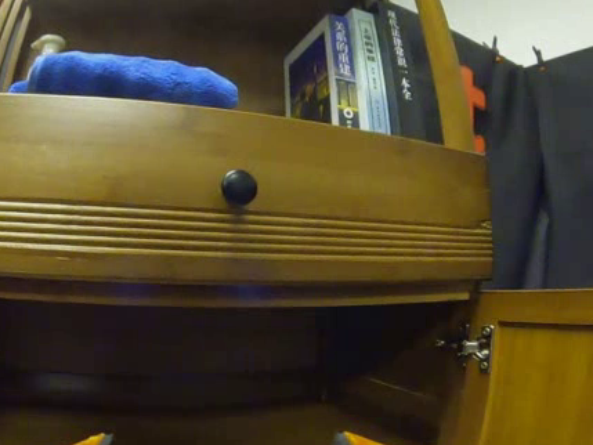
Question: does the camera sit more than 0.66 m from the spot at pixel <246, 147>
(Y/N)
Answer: N

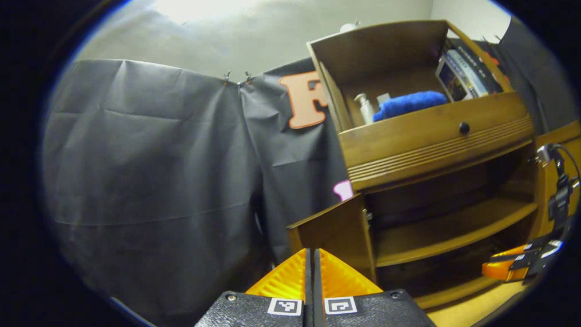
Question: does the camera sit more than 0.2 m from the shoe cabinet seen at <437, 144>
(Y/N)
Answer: Y

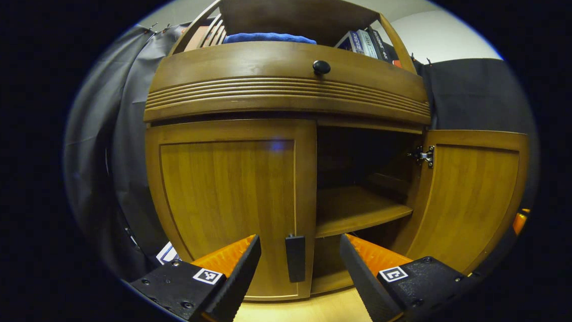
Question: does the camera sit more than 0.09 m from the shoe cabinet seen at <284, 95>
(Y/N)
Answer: Y

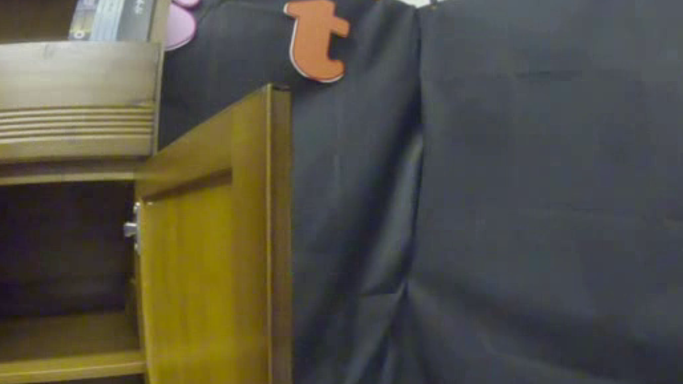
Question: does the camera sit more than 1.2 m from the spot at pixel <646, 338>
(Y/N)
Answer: N

